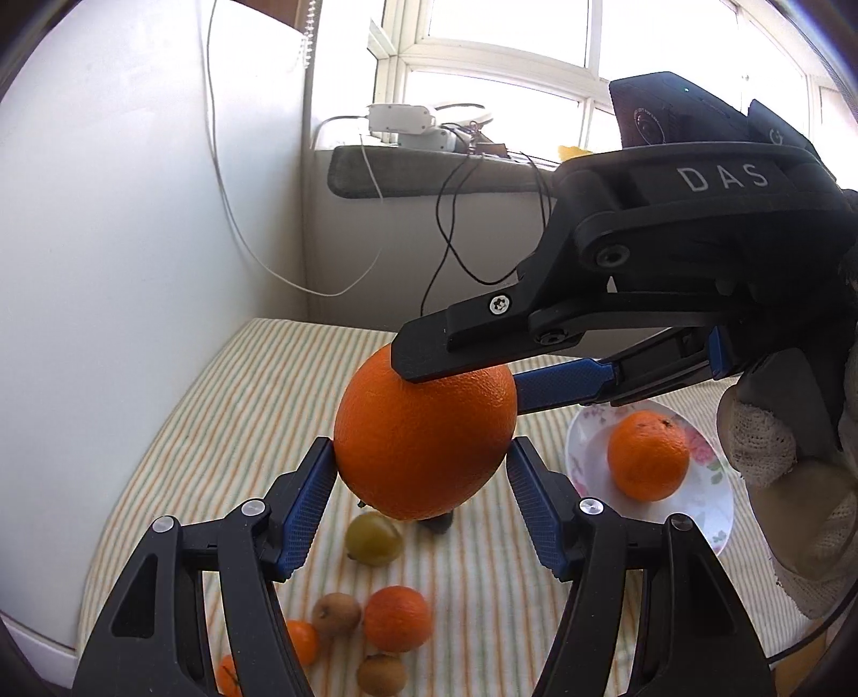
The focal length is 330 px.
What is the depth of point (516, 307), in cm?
7.3
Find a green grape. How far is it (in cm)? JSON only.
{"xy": [374, 540], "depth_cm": 16.0}
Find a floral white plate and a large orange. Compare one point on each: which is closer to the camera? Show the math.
Floral white plate: at (588, 427), depth ≈ 23.8 cm
Large orange: at (415, 451), depth ≈ 9.3 cm
Compare the depths: 9.3 < 23.8
Closer: large orange
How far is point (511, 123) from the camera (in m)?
0.948
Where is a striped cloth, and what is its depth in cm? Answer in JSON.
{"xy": [245, 424], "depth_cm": 23.8}
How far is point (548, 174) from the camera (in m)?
0.407
